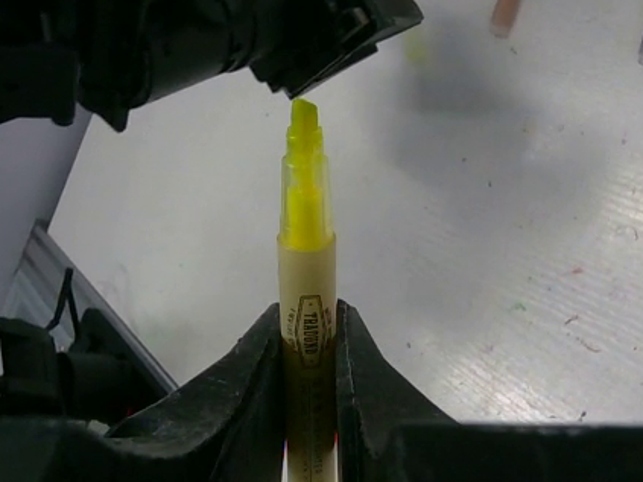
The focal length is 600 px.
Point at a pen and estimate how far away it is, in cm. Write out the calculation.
Position in the image: (307, 237)
Edge pixels: (280, 319), (333, 319)
Apparent size = 333 − 280 = 53 px
Physical size ≈ 1.0 cm
Distance from the camera = focal length × physical size / apparent size = 600 × 1.0 / 53 = 11.3 cm
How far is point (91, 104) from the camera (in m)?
0.275
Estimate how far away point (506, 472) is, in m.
0.033
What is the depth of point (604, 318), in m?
0.324
